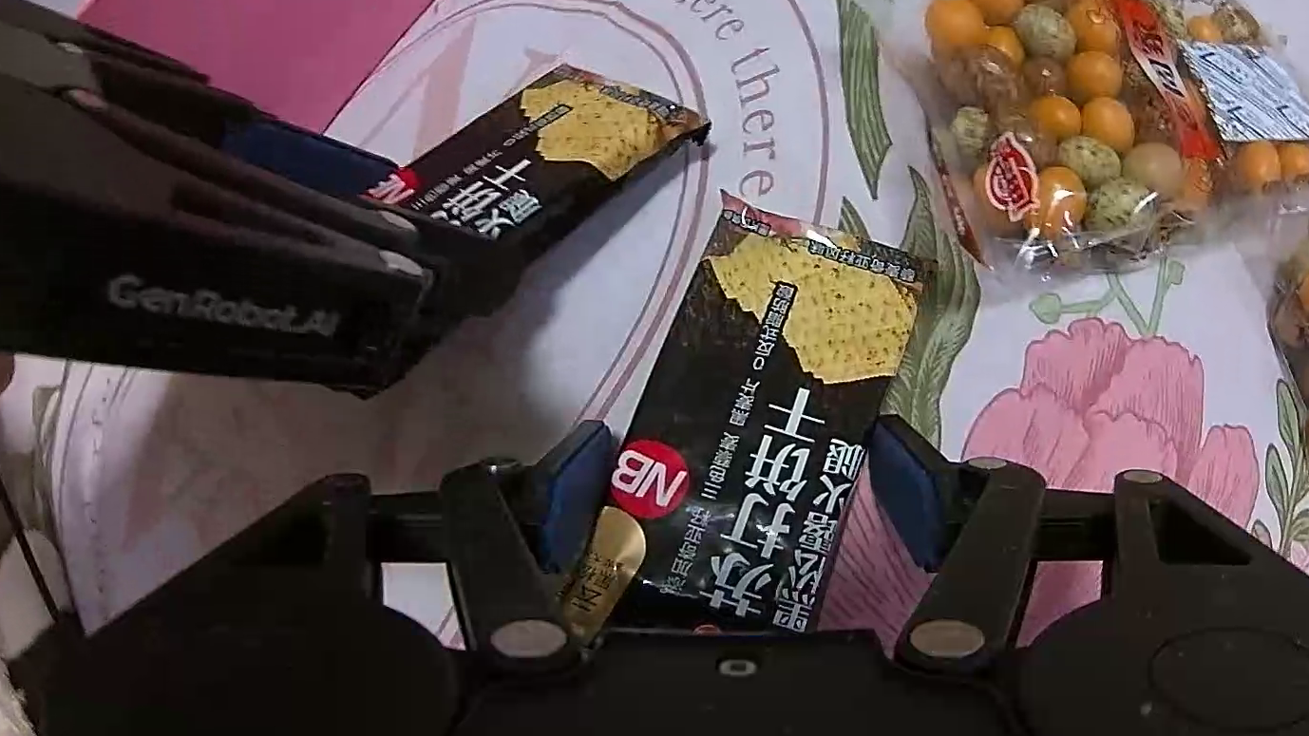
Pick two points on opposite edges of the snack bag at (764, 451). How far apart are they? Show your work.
True size: about 4.6 cm
Opposite edges: (636, 408), (854, 481)
Size in pixels = sqrt((854 - 636)^2 + (481 - 408)^2) = 230 px
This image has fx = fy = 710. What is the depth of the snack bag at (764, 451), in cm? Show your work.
Depth = focal length * true size / size in pixels = 710 * 4.6 / 230 = 14.2 cm
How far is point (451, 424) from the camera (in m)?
0.174
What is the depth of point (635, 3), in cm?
24.2
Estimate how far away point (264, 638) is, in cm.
4.9
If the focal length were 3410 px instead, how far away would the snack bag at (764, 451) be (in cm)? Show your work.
Depth = focal length * true size / size in pixels = 3410 * 4.6 / 230 = 68.2 cm
